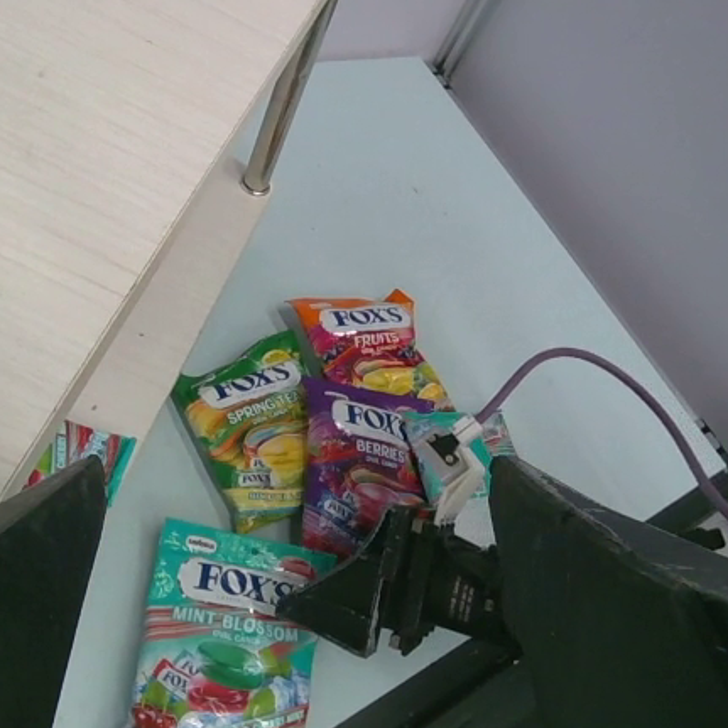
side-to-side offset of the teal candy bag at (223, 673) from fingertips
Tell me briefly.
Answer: Just about 53 millimeters to the left.
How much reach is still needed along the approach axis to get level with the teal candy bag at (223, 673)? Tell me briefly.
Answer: Close to 57 millimeters.
